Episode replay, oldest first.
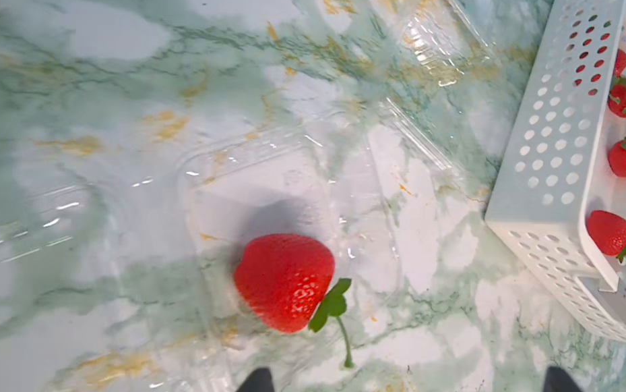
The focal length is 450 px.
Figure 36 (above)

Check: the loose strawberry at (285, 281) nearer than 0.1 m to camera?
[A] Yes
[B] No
B

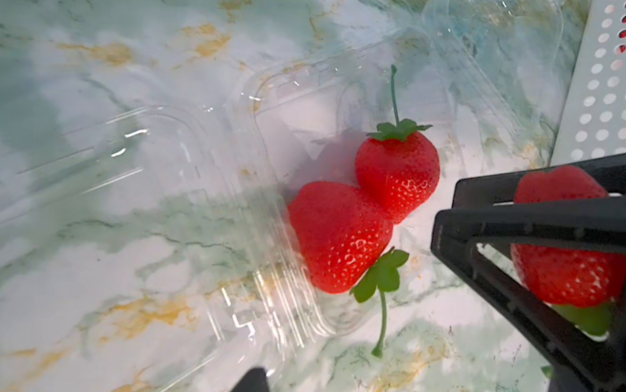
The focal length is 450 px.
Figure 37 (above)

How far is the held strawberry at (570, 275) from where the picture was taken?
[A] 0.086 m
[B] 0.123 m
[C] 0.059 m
B

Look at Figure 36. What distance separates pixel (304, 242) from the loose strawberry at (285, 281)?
0.019 m.

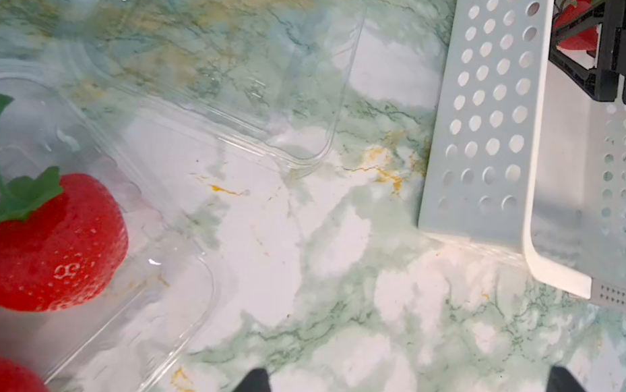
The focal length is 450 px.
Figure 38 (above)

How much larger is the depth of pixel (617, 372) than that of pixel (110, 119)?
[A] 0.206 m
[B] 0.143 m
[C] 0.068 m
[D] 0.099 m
A

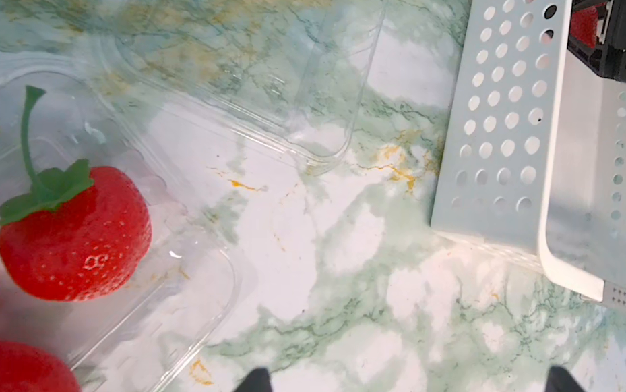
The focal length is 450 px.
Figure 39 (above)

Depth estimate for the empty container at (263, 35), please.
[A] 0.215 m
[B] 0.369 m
A

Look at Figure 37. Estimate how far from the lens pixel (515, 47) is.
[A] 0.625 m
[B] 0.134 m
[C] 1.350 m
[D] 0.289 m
D

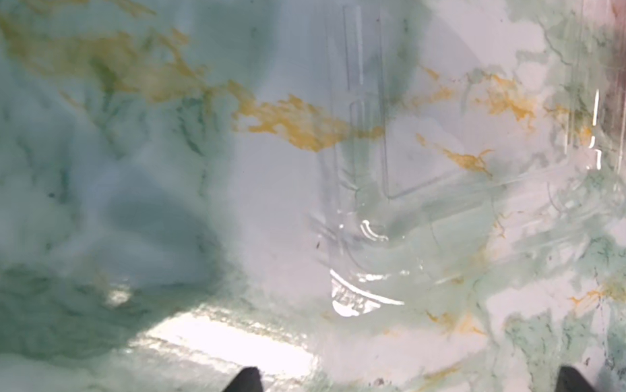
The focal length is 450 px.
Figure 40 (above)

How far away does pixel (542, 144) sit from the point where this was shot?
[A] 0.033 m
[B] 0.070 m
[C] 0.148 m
C

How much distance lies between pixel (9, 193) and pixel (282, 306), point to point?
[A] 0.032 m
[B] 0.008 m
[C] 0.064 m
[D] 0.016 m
C

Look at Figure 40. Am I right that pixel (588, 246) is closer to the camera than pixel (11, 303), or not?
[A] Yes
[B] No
B

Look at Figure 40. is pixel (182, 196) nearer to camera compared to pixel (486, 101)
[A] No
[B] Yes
B

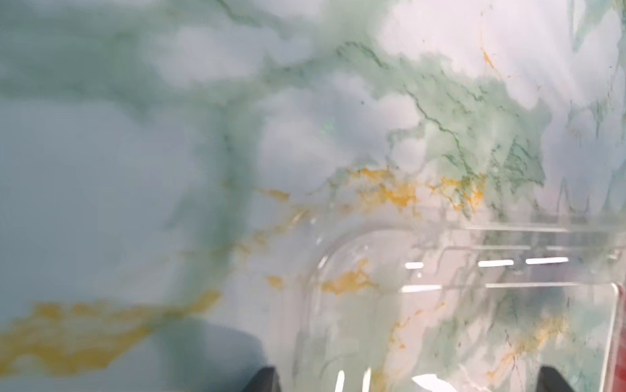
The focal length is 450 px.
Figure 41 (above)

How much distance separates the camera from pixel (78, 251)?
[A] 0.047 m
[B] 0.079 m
B

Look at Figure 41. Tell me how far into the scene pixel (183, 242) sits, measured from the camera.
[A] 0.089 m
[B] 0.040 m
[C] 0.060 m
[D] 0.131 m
A

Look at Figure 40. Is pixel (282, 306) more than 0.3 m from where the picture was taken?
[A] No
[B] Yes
A

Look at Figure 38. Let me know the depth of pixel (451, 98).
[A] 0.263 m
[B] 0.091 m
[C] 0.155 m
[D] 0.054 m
A

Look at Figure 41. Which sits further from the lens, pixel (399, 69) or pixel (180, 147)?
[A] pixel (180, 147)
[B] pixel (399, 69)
B

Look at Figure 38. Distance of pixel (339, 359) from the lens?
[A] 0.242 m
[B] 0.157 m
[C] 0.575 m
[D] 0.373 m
A

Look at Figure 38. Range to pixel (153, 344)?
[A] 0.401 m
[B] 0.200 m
B

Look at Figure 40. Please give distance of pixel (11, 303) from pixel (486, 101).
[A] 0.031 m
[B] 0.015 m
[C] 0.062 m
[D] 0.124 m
D

